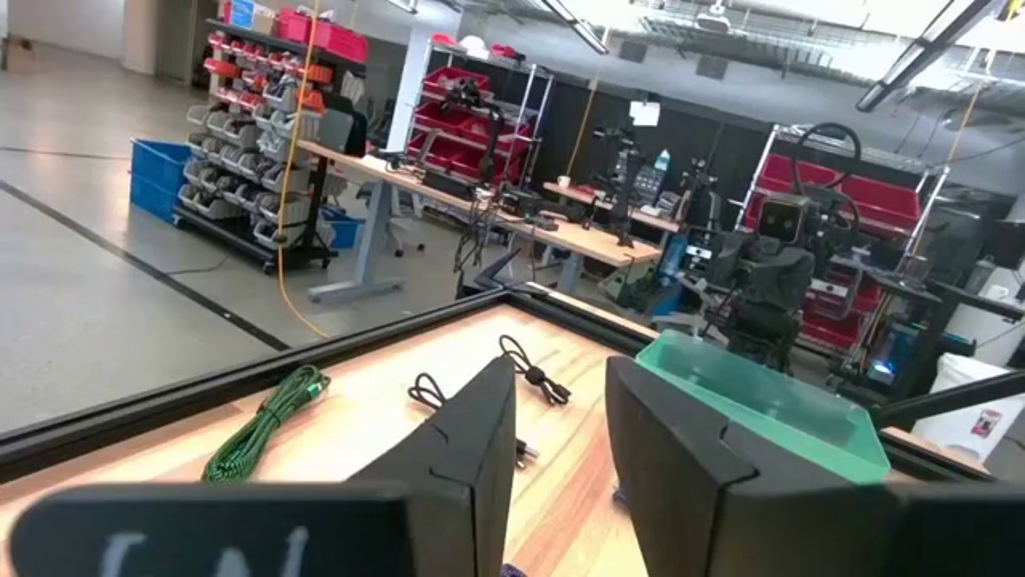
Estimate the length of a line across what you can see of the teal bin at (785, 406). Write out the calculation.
Actual size ≈ 28.9 cm
Opposite edges: (654, 343), (888, 460)
Size in the image = √((888 - 654)² + (460 - 343)²) = 262 px
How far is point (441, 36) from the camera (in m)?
5.05
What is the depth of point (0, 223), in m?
2.67
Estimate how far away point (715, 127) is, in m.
4.32
